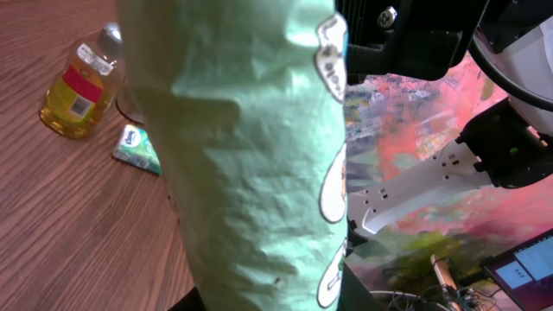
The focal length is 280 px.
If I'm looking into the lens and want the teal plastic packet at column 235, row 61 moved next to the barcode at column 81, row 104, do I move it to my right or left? Right
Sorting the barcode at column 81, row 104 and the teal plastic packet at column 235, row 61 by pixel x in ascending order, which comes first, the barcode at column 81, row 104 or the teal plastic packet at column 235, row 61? The barcode
